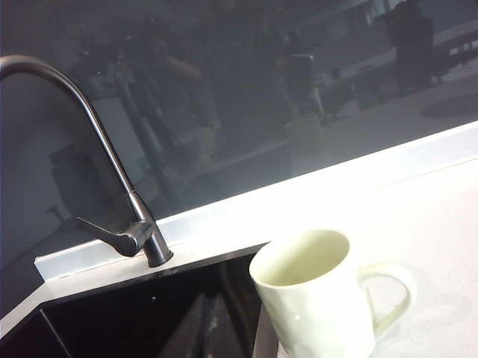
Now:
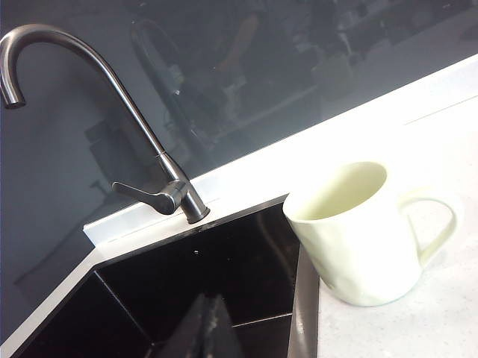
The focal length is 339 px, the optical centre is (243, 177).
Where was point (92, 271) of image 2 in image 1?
[38, 310]
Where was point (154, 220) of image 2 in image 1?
[112, 259]
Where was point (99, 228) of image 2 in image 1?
[52, 262]
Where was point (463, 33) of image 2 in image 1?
[423, 112]
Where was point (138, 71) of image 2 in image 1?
[117, 109]
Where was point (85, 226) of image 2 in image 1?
[37, 258]
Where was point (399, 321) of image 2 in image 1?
out of view
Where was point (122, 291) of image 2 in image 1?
[68, 334]
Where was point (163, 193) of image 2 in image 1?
[126, 234]
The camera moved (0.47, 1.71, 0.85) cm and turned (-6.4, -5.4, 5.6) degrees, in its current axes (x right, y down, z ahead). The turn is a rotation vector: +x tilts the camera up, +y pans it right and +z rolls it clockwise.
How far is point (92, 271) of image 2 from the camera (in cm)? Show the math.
Same point in image 1: (38, 310)
Lens distortion: small
Corrected for the turn = (38, 310) rotated by (6.4, 5.4, -5.6) degrees = (97, 279)
Parallax in y = 279 − 271 = 8 px, too small to triangulate
Depth ≈ 67.1 cm
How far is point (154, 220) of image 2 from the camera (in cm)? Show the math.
Same point in image 1: (112, 259)
Lens distortion: small
Corrected for the turn = (112, 259) rotated by (6.4, 5.4, -5.6) degrees = (156, 228)
Parallax in y = 228 − 220 = 8 px, too small to triangulate
Depth ≈ 75.5 cm
